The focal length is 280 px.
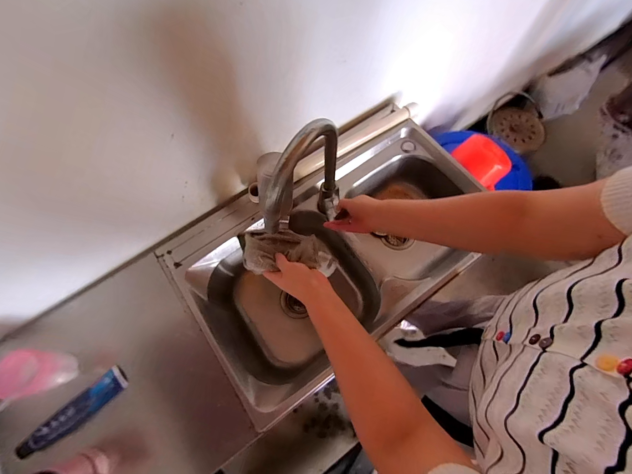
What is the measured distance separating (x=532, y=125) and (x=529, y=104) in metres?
0.11

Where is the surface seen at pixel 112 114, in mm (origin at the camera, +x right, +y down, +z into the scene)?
(-411, -247, 560)

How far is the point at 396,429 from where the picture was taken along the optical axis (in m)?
0.32

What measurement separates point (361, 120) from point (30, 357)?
0.91m

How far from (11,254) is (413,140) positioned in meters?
0.99

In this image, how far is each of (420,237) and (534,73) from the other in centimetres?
188.4

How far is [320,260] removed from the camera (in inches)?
20.70

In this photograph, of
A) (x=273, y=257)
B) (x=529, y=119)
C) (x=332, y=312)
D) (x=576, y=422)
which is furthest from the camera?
(x=529, y=119)

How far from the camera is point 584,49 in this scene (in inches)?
64.69

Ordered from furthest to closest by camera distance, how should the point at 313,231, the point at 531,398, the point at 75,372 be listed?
the point at 313,231, the point at 75,372, the point at 531,398

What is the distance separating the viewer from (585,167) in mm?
1794

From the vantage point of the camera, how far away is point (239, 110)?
66.7cm

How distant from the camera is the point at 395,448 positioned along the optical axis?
30.3 centimetres

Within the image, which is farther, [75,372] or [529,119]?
[529,119]

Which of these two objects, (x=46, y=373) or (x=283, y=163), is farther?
(x=46, y=373)

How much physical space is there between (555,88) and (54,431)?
7.562 ft

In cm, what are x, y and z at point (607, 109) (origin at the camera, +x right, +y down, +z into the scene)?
(107.1, -46.7, 102.1)

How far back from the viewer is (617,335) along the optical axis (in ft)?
0.66

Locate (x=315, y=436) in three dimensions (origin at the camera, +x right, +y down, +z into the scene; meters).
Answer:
(-0.004, 0.890, 1.236)

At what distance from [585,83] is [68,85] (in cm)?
215.8

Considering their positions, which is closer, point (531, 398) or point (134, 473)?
point (531, 398)

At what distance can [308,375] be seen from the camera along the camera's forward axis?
63.3cm

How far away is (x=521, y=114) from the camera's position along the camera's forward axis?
4.761ft
